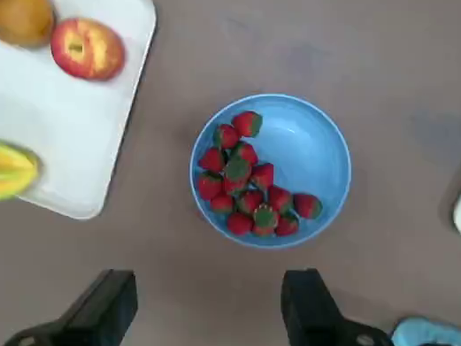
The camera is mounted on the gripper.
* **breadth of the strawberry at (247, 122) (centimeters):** 3.4
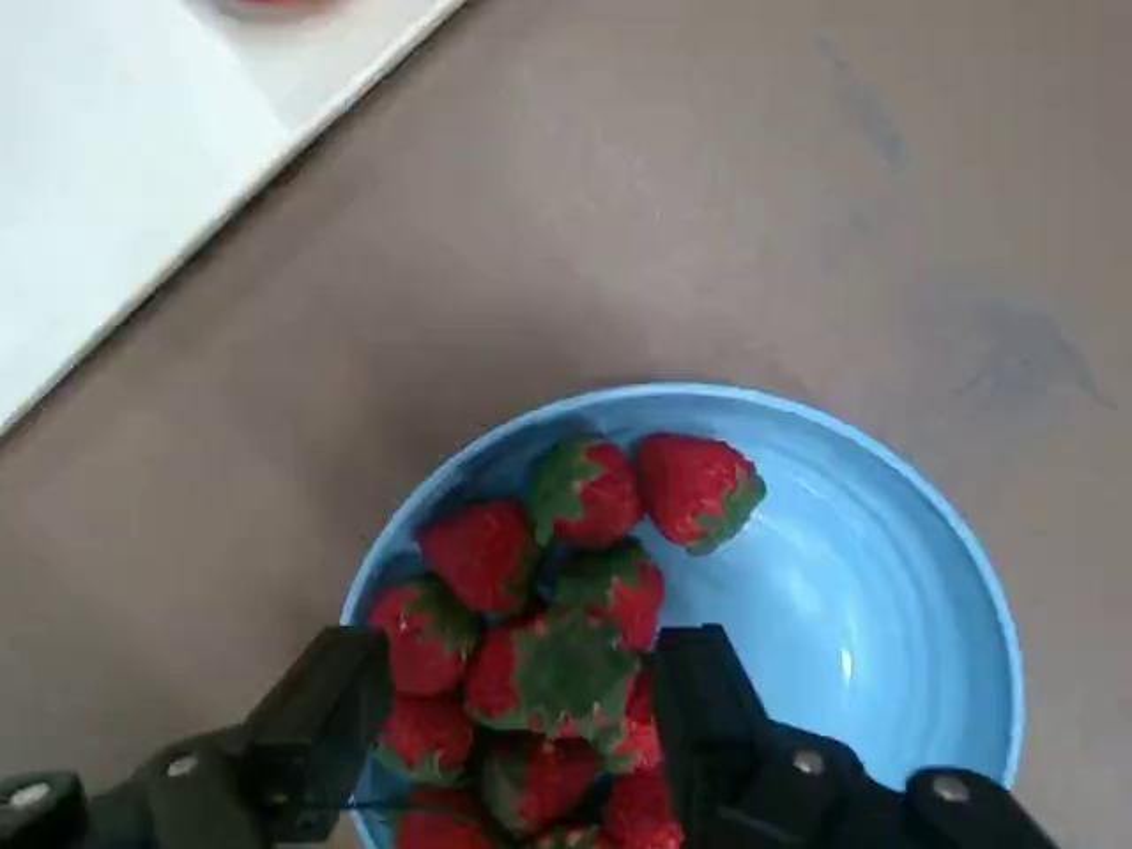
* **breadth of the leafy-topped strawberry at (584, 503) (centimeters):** 2.9
